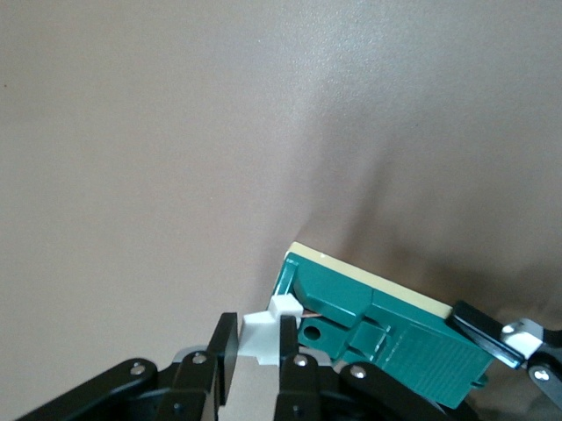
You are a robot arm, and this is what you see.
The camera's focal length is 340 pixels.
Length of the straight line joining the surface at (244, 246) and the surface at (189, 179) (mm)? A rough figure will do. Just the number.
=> 56
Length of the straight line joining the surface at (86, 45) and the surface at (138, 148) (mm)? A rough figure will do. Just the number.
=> 72
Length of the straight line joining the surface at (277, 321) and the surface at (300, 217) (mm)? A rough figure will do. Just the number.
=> 68
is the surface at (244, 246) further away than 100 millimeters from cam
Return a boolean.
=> true
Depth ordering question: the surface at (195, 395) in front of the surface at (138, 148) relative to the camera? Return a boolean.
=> true
